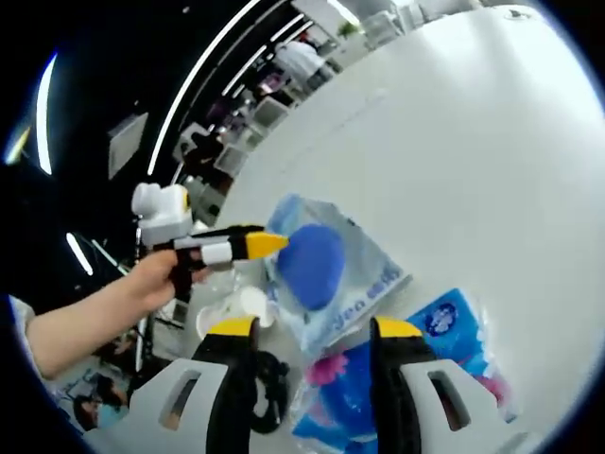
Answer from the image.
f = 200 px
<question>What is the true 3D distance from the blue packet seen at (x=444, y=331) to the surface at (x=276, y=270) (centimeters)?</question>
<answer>I'd say 19.9 centimeters.</answer>
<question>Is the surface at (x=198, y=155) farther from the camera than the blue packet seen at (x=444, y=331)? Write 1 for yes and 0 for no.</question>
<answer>1</answer>
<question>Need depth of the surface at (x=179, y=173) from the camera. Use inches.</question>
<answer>Somewhere near 159.1 inches.</answer>
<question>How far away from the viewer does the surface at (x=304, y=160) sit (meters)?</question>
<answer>It's about 0.389 meters away.</answer>
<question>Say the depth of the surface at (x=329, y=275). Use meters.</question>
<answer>The surface at (x=329, y=275) sits about 0.180 meters away.</answer>
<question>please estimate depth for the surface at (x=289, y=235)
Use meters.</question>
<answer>Roughly 0.258 meters from the viewpoint.</answer>
